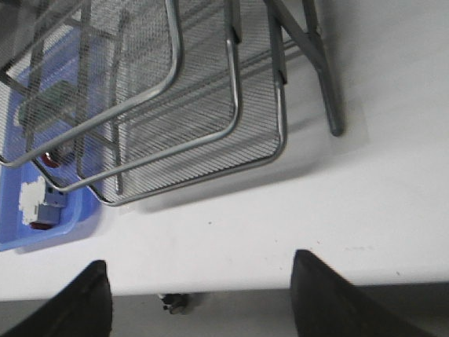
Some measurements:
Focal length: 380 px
Only counting the approach direction, the rack at (x=183, y=118) is forward of the fingertip plane by 30 centimetres.
To reach the rack at (x=183, y=118), the hand has to go left.
